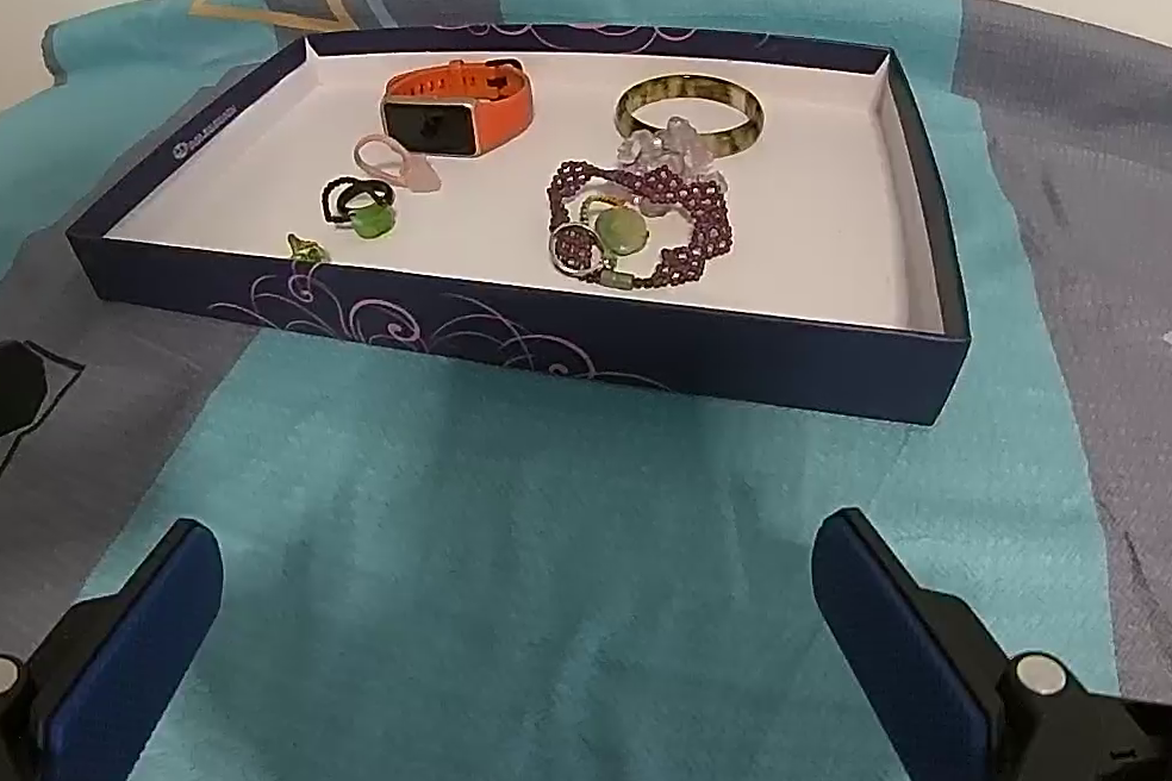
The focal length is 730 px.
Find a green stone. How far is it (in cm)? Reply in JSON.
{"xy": [624, 231], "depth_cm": 22.9}
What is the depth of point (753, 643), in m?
0.14
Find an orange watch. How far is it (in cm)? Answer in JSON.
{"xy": [459, 107], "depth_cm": 27.7}
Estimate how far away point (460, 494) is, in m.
0.17
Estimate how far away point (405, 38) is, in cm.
34.7
